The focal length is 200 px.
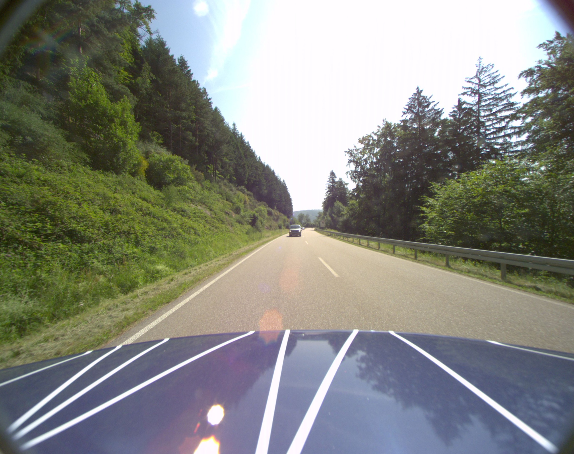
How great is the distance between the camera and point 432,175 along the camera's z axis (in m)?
31.5

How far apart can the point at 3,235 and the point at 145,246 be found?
3.98 meters

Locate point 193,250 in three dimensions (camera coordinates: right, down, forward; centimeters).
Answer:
(-550, 123, 1169)

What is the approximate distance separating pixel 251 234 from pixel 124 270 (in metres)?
21.7

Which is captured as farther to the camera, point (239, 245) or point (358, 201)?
point (358, 201)

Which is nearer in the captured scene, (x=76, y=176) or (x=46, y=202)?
(x=46, y=202)

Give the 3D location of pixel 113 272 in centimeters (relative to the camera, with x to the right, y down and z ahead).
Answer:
(-569, 141, 658)

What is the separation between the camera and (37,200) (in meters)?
6.34

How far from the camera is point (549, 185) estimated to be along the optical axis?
1023 cm

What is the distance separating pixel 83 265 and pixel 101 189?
691cm

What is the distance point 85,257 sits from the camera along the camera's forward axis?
20.7ft

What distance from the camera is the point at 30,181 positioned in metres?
7.34

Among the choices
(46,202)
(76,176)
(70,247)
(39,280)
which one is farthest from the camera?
(76,176)

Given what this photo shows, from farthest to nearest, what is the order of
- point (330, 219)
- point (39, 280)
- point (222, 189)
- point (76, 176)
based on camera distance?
1. point (330, 219)
2. point (222, 189)
3. point (76, 176)
4. point (39, 280)

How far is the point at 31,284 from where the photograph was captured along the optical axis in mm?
4563

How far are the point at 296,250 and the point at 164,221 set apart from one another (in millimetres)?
8648

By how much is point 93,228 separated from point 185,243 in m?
4.81

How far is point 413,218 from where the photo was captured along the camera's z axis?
126 feet

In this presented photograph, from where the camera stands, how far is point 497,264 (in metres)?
5.84

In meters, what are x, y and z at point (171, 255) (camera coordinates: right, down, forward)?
(-5.69, 1.27, 9.85)

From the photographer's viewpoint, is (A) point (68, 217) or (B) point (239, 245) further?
(B) point (239, 245)

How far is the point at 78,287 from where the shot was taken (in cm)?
532

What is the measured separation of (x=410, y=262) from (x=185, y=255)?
426 inches
